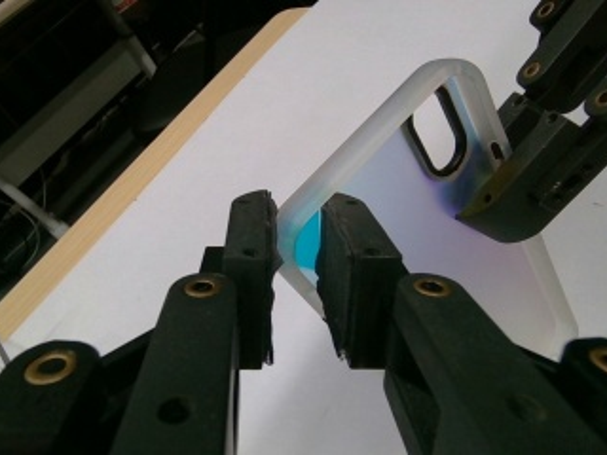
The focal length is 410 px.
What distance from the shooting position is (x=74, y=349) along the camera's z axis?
2.30 inches

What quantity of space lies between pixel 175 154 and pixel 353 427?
1.122 ft

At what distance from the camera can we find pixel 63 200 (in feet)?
5.499

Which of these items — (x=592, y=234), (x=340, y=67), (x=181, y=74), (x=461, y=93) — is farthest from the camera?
(x=181, y=74)

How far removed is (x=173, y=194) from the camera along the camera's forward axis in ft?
1.350

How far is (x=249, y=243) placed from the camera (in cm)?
8.4

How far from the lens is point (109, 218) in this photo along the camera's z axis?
0.455 meters

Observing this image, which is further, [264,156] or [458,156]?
[264,156]

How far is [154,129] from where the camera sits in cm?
97.4

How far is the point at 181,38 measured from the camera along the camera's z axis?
7.036 feet

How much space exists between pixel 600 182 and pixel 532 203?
18.5cm

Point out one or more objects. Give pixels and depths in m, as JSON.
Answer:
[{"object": "phone case", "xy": [475, 256], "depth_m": 0.143}]

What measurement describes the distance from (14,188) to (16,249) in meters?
0.321

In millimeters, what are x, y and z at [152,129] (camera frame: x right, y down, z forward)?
(-368, -238, 975)

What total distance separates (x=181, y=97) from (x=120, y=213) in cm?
61.0

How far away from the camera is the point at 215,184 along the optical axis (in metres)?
0.397

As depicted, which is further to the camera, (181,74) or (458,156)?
(181,74)

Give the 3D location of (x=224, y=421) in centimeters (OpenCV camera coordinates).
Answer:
(-0.9, 2.3, 4.7)
